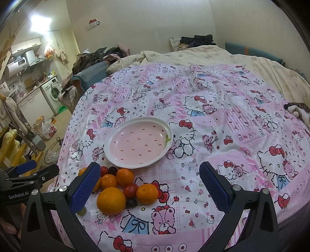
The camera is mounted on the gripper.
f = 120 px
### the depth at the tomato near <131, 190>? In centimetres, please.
22.5 centimetres, roughly.

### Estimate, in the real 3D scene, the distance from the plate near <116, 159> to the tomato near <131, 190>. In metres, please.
I get 0.101 metres.

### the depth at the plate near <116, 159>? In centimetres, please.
Its depth is about 29.8 centimetres.

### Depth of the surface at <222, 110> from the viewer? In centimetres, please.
33.9 centimetres.

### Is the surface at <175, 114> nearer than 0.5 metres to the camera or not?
Yes

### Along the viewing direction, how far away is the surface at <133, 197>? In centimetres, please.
Looks like 21.9 centimetres.

